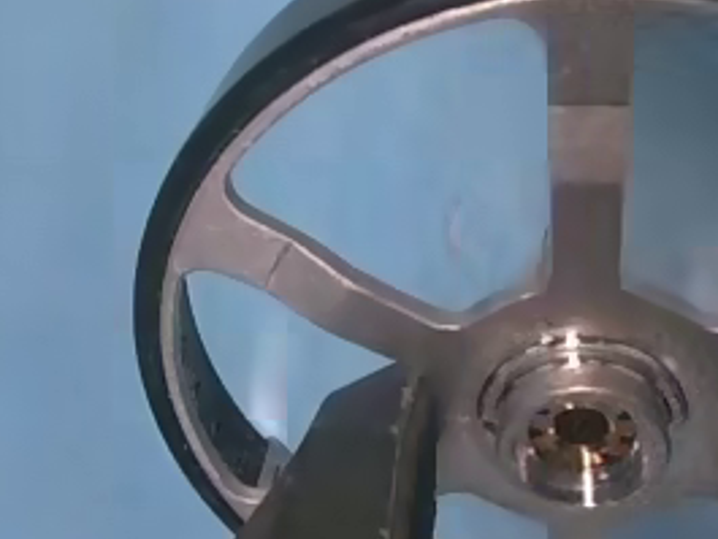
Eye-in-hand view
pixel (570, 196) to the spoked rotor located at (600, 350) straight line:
0.015 metres
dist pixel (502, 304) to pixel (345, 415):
0.021 metres
